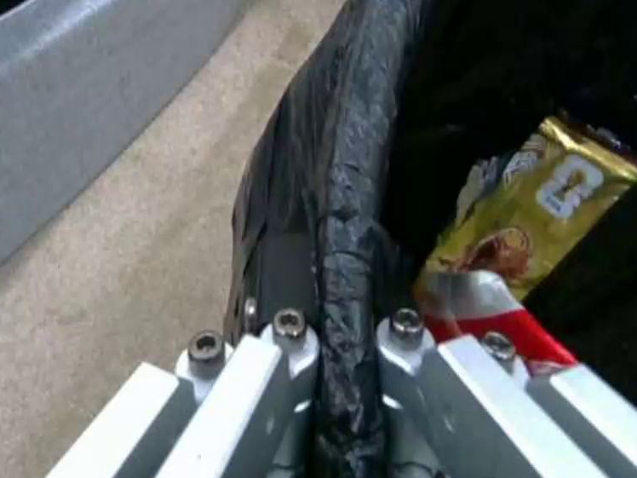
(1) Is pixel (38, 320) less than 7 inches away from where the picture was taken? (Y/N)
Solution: N
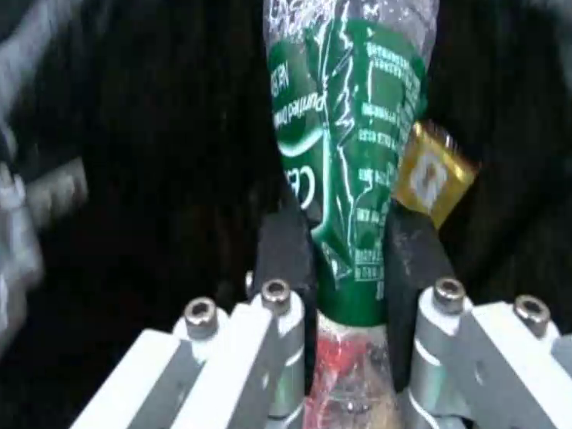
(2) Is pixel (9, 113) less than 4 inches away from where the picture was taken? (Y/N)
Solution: N
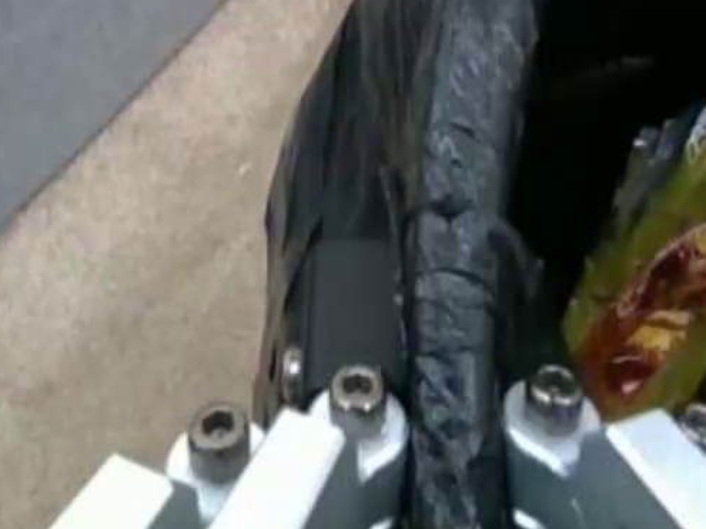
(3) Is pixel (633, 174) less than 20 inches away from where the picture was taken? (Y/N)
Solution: Y
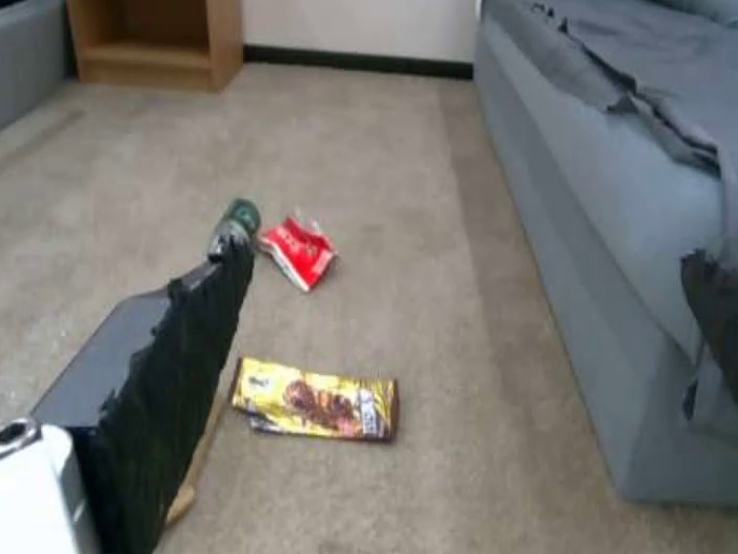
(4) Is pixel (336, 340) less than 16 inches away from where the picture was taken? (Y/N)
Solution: N
